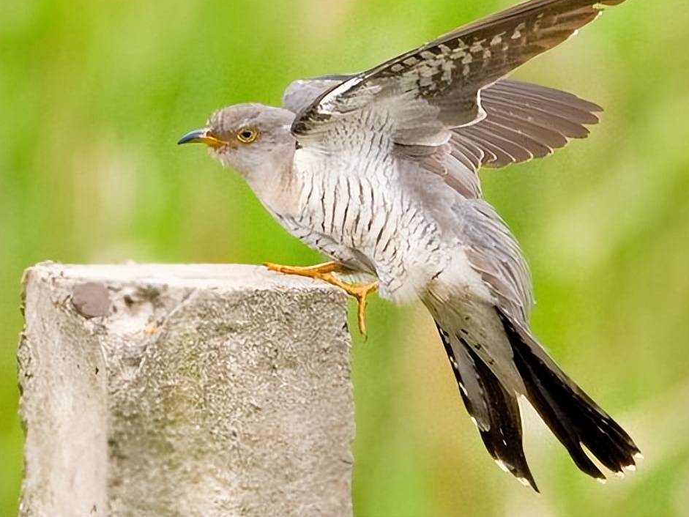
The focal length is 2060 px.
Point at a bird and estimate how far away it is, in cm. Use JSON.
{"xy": [434, 208], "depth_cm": 102.6}
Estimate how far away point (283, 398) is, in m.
0.850
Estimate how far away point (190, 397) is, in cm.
83.2
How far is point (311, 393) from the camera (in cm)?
85.9
